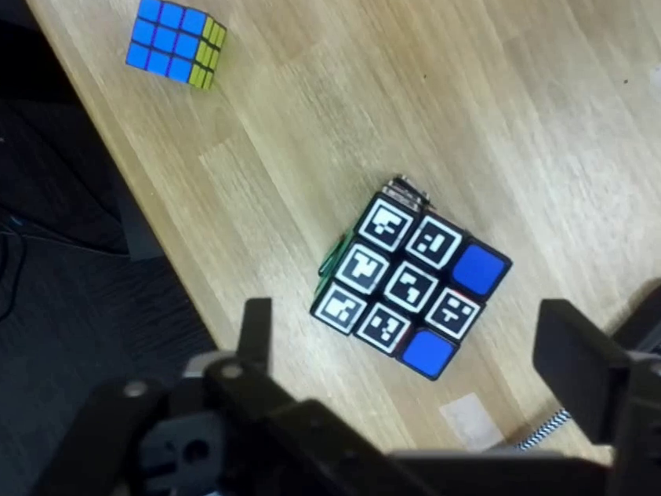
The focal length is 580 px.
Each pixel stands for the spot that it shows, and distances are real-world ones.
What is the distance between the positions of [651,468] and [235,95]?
21.8cm

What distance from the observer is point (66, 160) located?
101.6cm

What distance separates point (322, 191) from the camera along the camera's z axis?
26.2cm

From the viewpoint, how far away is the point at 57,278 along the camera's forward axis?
106.2 centimetres

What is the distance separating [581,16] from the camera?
0.778 feet

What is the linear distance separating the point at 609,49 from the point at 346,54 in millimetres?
106

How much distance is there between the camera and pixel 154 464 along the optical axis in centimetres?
10.8

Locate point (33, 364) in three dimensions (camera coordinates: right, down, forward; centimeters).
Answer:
(-58.5, 22.9, 110.3)

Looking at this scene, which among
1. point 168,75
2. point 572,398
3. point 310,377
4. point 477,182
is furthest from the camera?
point 310,377

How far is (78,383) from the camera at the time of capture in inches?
43.39

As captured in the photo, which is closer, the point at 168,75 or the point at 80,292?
the point at 168,75

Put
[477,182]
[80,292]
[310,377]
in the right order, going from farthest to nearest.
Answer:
[80,292], [310,377], [477,182]

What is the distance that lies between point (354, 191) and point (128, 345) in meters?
0.931

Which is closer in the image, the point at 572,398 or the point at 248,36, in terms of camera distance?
the point at 572,398

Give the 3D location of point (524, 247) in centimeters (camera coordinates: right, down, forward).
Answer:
(8.4, 0.0, 25.7)

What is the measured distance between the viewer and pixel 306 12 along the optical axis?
0.248 meters

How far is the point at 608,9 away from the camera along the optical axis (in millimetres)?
236

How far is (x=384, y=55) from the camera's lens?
24.8 centimetres

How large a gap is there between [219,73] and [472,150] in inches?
4.58

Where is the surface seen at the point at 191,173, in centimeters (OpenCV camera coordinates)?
(-6.5, -3.5, 26.7)

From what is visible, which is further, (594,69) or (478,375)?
(478,375)

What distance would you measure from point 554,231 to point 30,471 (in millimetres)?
1243
